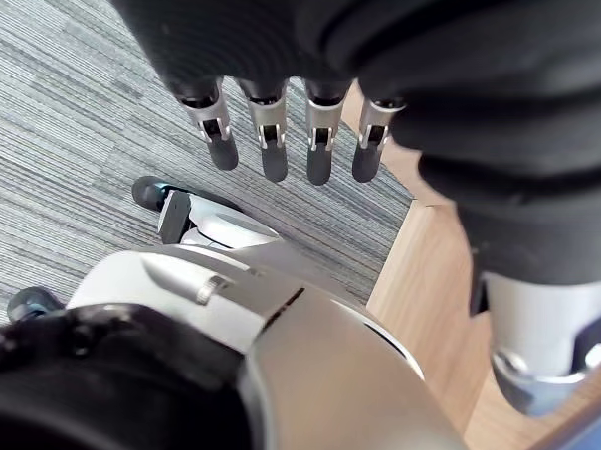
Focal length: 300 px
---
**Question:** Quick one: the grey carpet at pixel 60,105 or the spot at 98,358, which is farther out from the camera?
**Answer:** the grey carpet at pixel 60,105

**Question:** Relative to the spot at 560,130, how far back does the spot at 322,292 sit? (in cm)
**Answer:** 9.0 centimeters

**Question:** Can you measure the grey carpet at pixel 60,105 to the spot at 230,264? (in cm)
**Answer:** 56.5 centimeters

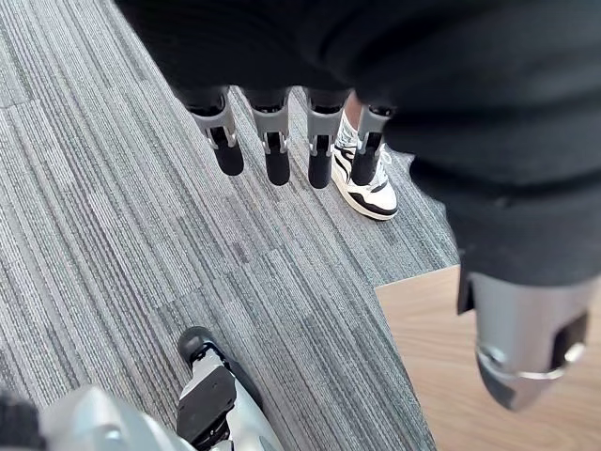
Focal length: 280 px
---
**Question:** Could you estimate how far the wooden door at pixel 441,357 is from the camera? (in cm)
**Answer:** 44.3 centimeters

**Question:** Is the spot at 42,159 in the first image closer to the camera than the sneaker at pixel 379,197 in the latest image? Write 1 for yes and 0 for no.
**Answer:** 1

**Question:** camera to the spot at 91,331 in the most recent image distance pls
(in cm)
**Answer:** 45.2 centimeters

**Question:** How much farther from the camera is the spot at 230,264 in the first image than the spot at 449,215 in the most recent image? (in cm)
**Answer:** 4.6 centimeters

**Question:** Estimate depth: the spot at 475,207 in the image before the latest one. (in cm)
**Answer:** 4.6 centimeters

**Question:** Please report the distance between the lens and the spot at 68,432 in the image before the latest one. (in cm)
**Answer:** 5.0 centimeters

